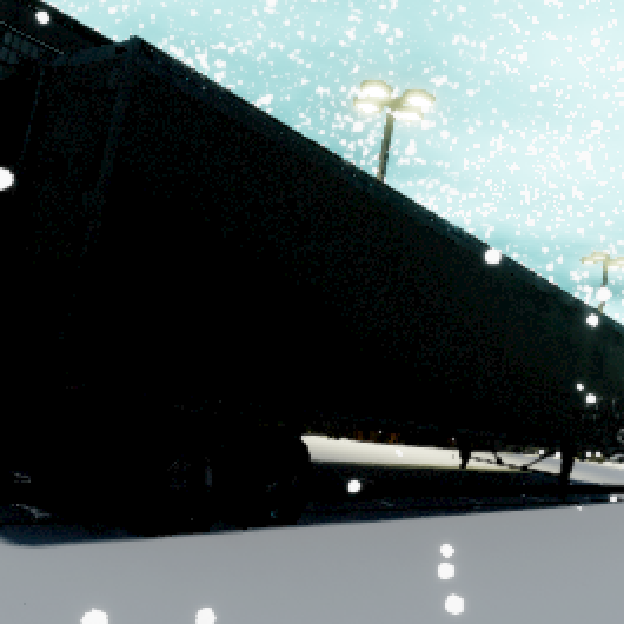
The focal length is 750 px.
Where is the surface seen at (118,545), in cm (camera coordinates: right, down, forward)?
(-146, 178, 601)

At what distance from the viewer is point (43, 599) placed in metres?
4.46

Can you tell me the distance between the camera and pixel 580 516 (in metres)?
12.9

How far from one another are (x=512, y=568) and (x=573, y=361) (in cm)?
757

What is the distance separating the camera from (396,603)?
5.52 metres

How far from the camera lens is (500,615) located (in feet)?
18.5

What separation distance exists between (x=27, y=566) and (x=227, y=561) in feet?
5.02

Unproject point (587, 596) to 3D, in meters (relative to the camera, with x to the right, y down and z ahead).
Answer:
(2.48, 2.52, 6.72)

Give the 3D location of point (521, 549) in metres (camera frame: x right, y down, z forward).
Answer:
(2.44, 2.71, 8.67)

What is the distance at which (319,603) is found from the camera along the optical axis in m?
5.21

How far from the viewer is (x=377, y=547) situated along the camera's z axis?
24.6ft

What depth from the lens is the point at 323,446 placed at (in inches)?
631

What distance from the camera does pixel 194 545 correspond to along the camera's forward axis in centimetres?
637

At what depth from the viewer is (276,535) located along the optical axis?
7.28 metres

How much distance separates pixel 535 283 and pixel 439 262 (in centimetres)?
334
